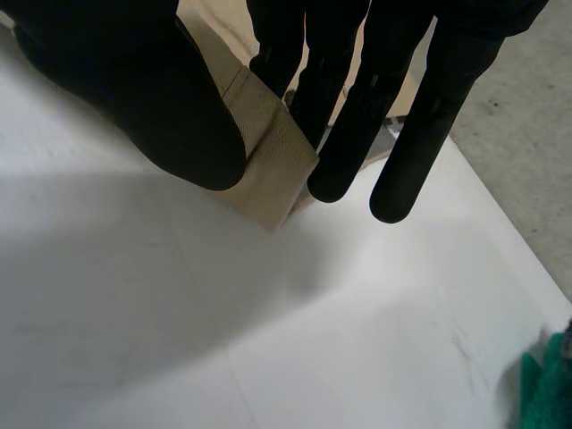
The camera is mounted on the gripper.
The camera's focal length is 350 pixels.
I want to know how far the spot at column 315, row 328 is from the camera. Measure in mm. 152
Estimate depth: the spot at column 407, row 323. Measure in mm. 199
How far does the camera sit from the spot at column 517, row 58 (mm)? 500
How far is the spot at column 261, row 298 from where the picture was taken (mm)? 143
